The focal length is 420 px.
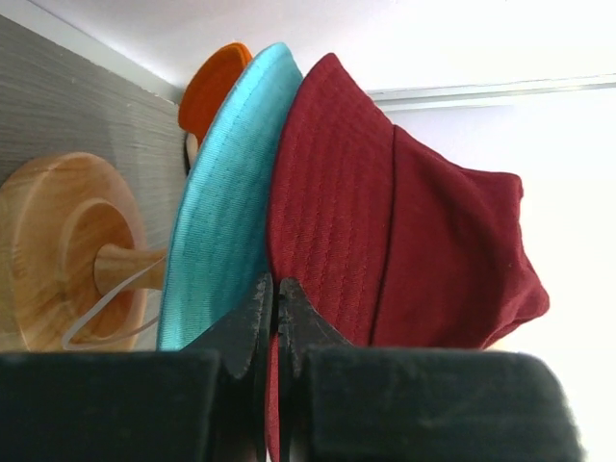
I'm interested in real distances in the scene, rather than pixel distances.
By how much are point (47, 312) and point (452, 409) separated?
23.5cm

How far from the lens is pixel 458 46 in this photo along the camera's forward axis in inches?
18.88

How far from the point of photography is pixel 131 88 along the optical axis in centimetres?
37.1

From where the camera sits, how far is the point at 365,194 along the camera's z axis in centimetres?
17.3

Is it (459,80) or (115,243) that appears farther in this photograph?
(459,80)

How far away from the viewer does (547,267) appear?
761 millimetres

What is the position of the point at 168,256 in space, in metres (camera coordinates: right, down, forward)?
(-0.044, 0.008, 0.127)

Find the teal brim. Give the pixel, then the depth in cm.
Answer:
(231,192), 14.4 cm

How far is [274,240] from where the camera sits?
145mm

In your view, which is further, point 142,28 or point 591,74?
point 591,74

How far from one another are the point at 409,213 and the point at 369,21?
264mm

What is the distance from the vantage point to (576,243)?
75.5cm

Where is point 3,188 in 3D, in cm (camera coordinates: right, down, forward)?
(-16.3, -2.3, 20.9)

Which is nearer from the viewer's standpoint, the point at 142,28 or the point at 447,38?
the point at 142,28

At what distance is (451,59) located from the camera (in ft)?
1.744

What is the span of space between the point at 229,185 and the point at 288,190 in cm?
2.2

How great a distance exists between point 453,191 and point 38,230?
20.6cm

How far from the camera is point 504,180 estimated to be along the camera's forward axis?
175 millimetres
